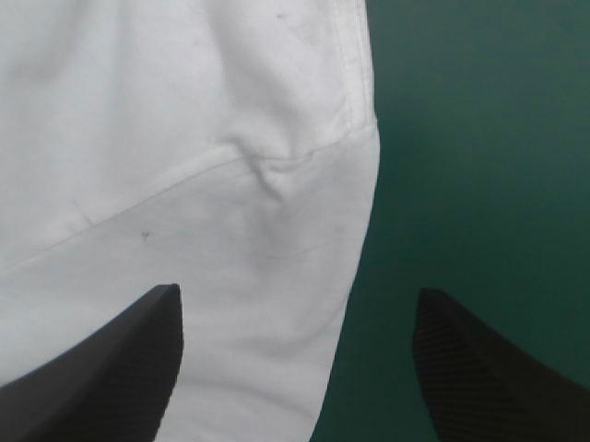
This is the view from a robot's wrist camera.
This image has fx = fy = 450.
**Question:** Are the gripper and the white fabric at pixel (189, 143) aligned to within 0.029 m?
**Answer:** no

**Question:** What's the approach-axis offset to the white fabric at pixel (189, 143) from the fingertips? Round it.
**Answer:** approximately 7 cm

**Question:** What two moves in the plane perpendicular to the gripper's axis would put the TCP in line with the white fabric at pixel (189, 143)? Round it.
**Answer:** left 4 cm, up 3 cm

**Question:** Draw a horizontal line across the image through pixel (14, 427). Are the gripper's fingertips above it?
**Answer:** yes

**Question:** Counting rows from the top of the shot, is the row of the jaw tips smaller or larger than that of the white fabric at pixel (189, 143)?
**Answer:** larger

